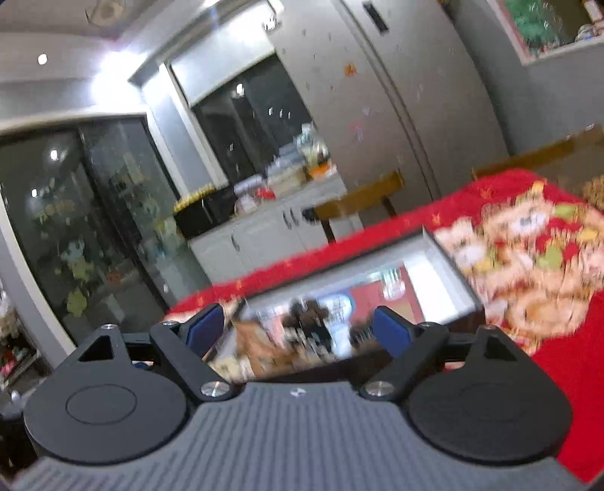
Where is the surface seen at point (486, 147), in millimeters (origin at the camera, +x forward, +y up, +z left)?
(1123, 460, -935)

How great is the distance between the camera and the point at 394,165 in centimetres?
128.5

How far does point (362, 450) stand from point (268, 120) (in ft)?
7.70

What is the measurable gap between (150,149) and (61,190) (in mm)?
1064

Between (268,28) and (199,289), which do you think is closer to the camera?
(268,28)

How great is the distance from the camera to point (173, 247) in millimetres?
2204

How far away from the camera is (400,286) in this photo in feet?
1.09

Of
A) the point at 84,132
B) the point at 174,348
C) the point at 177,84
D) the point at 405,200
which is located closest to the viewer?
the point at 174,348

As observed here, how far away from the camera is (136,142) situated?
2.08 meters

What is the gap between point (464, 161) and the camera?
1.18 m

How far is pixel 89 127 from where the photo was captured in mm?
1594

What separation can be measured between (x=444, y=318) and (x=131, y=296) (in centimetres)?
194.1

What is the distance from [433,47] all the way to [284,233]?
1.48 m

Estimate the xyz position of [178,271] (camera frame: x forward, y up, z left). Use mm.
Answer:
(2189, -262, 996)

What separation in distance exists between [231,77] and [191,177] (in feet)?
3.14

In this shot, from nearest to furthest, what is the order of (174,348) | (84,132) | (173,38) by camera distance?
(174,348)
(84,132)
(173,38)

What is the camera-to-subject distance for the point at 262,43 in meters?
1.86

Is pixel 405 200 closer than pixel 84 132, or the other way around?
pixel 405 200

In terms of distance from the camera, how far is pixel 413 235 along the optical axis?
1.262 ft

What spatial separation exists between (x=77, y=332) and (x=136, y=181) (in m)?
1.30

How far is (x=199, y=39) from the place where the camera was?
1.92 m

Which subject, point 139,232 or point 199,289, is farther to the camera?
point 199,289

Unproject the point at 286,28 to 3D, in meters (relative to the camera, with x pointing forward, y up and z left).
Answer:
(1.134, 1.070, 0.062)
